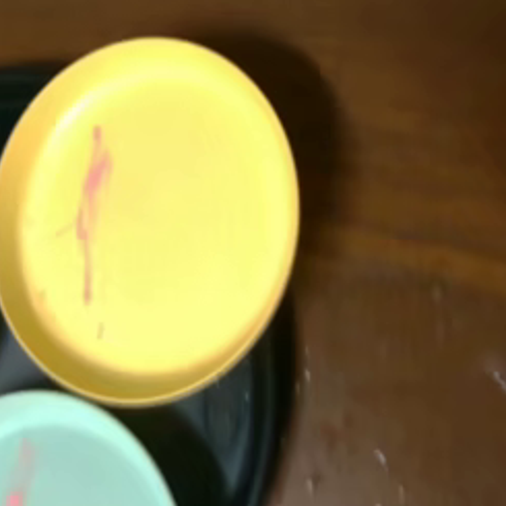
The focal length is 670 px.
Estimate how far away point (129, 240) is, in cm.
36.7
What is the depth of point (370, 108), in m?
0.36
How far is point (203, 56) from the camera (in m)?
0.34
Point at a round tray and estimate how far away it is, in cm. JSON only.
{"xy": [209, 434], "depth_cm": 33.6}
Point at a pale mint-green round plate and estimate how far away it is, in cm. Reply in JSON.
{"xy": [29, 504], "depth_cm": 35.6}
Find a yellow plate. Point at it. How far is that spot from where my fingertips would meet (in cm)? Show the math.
Where the fingertips would meet: pixel (180, 458), depth ≈ 9.5 cm
Yellow plate: pixel (143, 193), depth ≈ 36.6 cm
Ahead = object depth − fingertip depth = 36.6 − 9.5 = 27.1 cm
Right of the fingertips ≈ -2.1 cm
Down from the fingertips ≈ -4.5 cm
Distance = √(ahead² + right² + down²) = √(27.1² + (-2.1)² + (-4.5)²) = 27.6 cm
